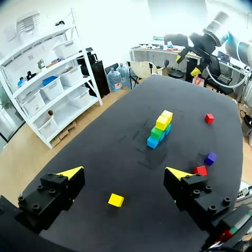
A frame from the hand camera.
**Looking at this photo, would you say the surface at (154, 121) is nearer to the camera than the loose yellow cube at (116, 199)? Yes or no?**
no

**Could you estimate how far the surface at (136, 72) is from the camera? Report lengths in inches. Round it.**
About 64 inches.

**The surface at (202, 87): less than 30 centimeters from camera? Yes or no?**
no

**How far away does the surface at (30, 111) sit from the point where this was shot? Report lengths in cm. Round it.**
Maybe 95 centimeters.

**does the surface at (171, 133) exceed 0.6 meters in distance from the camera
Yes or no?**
no

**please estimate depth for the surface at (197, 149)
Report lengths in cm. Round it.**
Roughly 32 centimeters.

